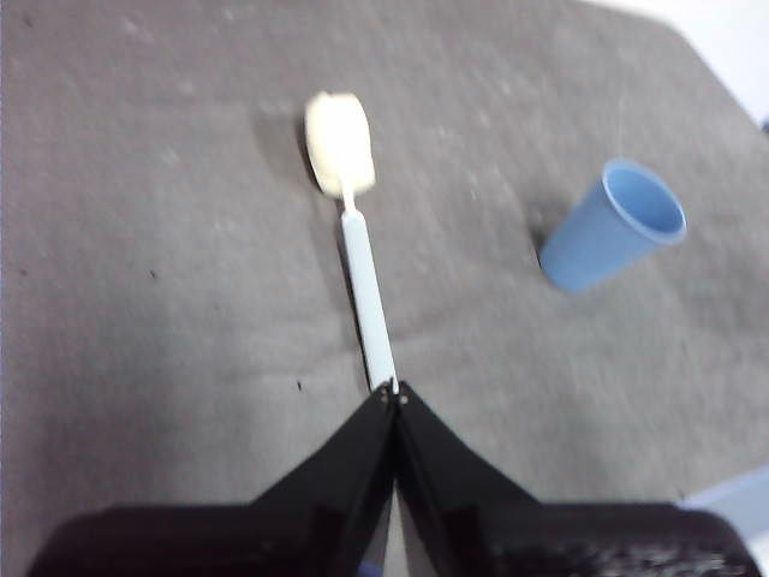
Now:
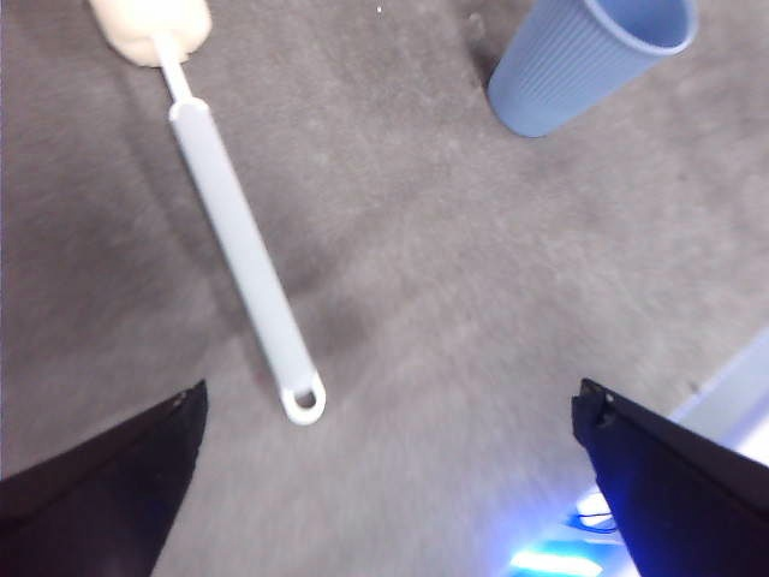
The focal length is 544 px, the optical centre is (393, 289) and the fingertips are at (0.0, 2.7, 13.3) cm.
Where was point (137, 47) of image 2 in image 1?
[330, 181]
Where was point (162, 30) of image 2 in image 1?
[347, 176]
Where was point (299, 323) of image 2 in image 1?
[390, 357]
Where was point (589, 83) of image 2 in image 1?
[611, 254]
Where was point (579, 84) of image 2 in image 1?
[604, 254]
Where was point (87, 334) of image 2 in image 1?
[264, 326]
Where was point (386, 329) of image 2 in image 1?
[447, 380]
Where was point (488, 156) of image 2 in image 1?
[534, 294]
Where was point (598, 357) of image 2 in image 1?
[604, 449]
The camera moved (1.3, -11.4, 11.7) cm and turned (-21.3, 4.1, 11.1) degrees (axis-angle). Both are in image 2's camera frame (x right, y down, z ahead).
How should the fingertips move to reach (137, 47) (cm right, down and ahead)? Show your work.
Match in image 1: (330, 181)
Lens distortion: small
Corrected for the turn = (330, 181) rotated by (21.3, -4.1, -11.1) degrees = (232, -38)
Disparity in x = 232 - 137 = 95 px
Pixels from centre = 232 - 393 = -161 px
Depth = (focal length · move right - pixels from centre · move ahead) / disparity = (544 · 1.3 - (-161) · 11.7) / 95 = (707.2 - (-1883.7)) / 95 = 2590.9 / 95 = 27.3 cm
Right of the camera ≈ -12.7 cm
Down from the camera ≈ -12.1 cm
From the fingertips = (right, down, depth) - fingertips = (-12.7, -12.1, 27.3) - (0.0, 2.7, 13.3) = (-12.7, -14.8, 14.0) cm
Between the fingers? no
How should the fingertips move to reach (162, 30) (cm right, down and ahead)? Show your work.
Match in image 1: (347, 176)
Lens distortion: small
Corrected for the turn = (347, 176) rotated by (21.3, -4.1, -11.1) degrees = (250, -48)
Disparity in x = 250 - 162 = 88 px
Pixels from centre = 250 - 393 = -143 px
Depth = (focal length · move right - pixels from centre · move ahead) / disparity = (544 · 1.3 - (-143) · 11.7) / 88 = (707.2 - (-1673.1)) / 88 = 2380.3 / 88 = 27.0 cm
Right of the camera ≈ -11.4 cm
Down from the camera ≈ -12.7 cm
From the fingertips = (right, down, depth) - fingertips = (-11.4, -12.7, 27.0) - (0.0, 2.7, 13.3) = (-11.4, -15.4, 13.7) cm
Between the fingers? no
